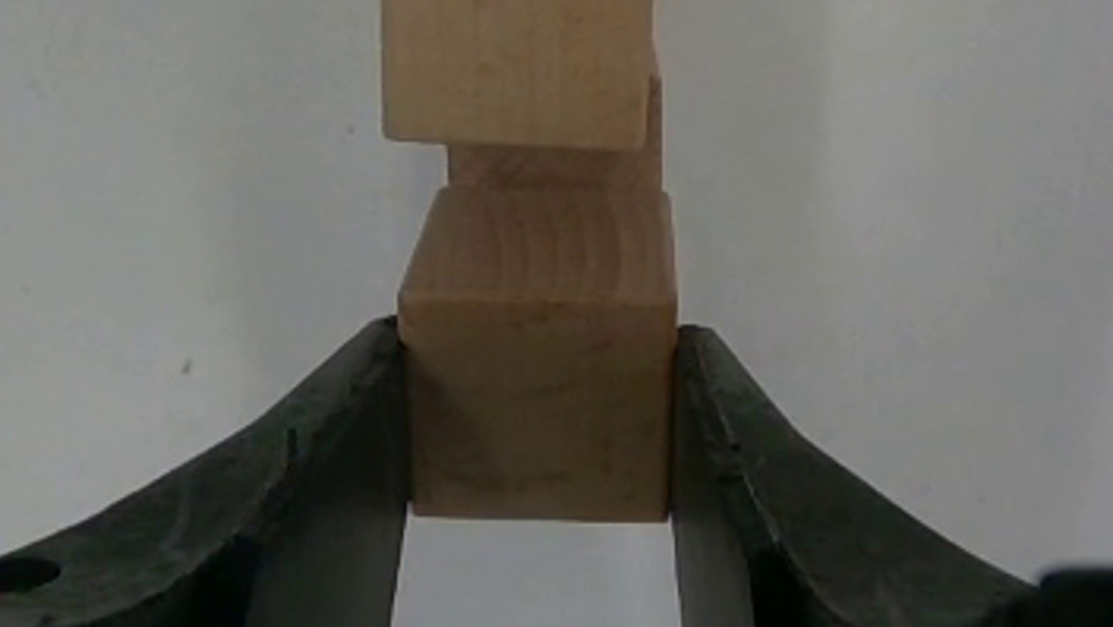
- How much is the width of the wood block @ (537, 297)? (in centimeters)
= 2.9
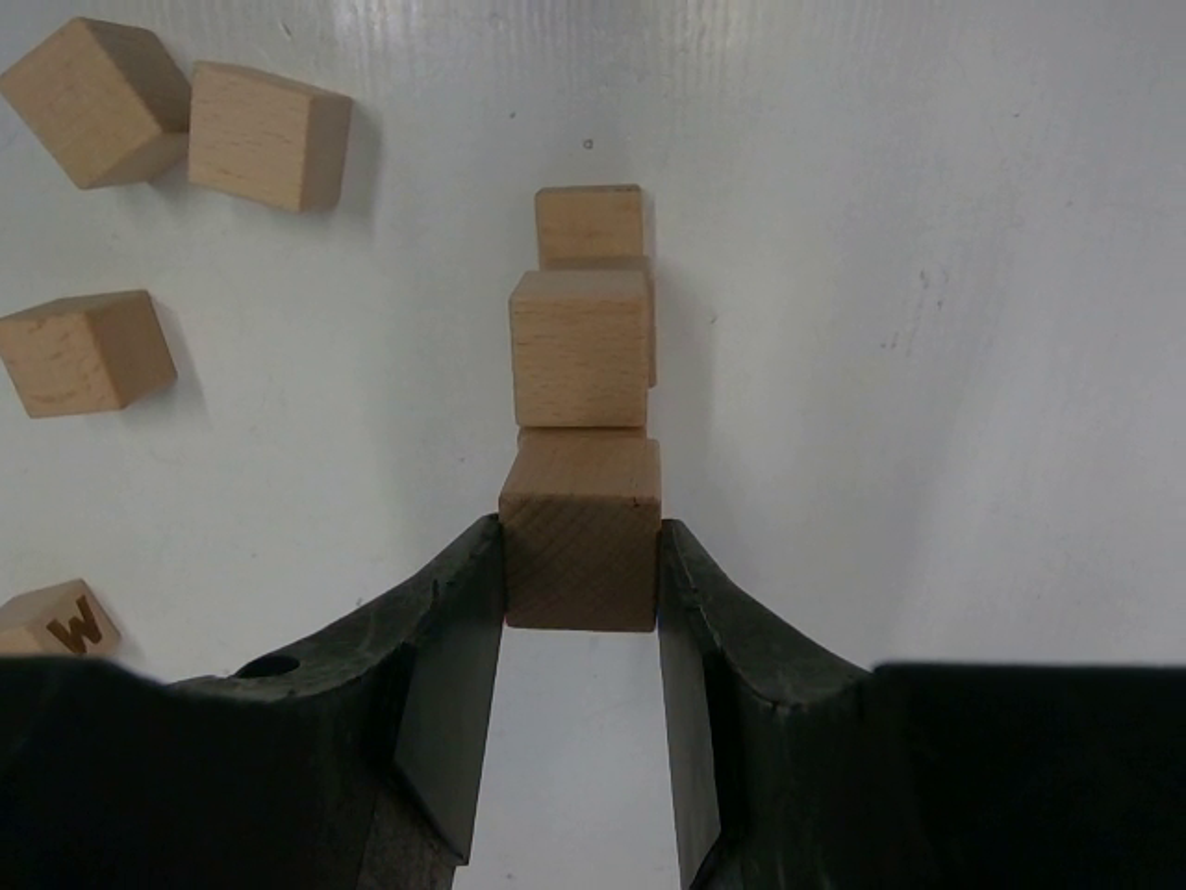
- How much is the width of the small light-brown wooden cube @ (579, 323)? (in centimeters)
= 2.9
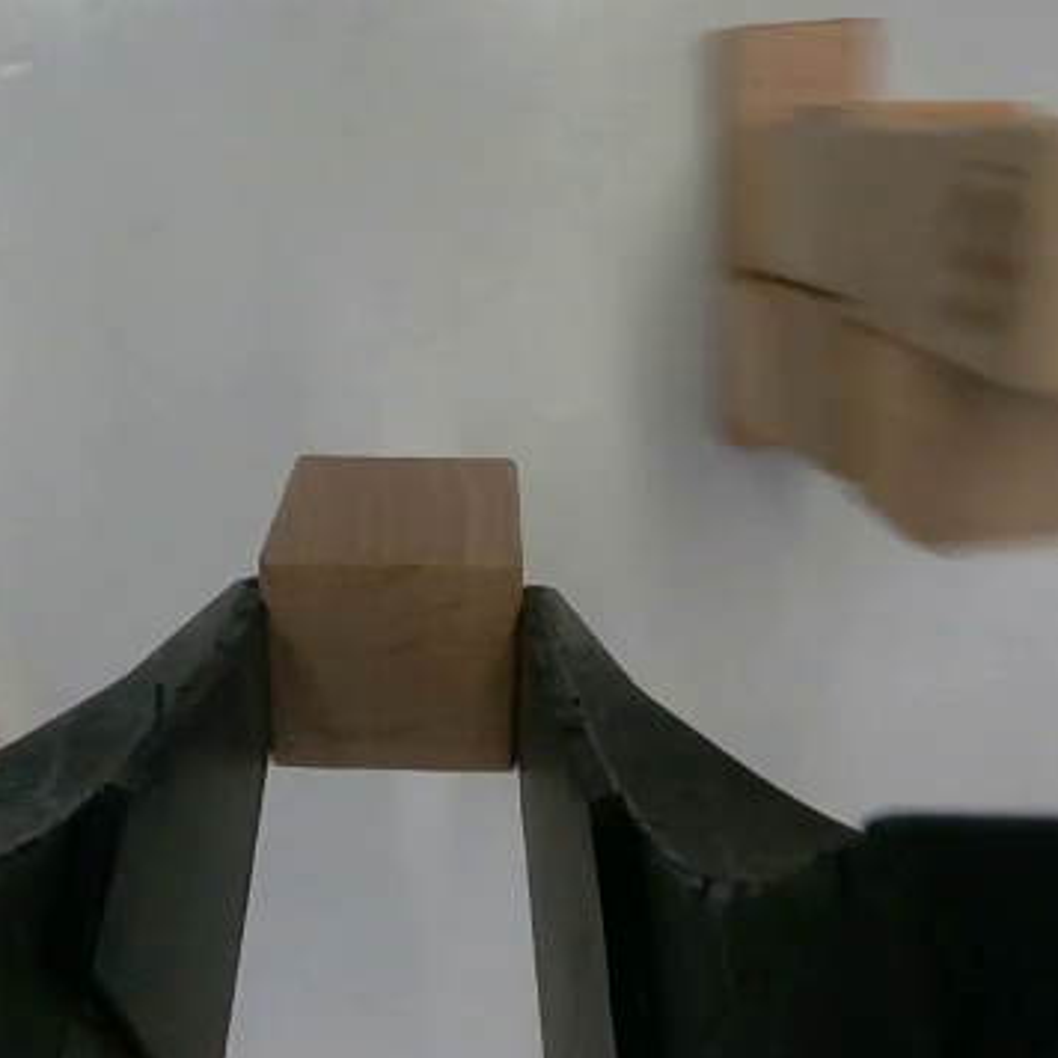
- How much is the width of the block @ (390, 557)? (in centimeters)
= 2.9
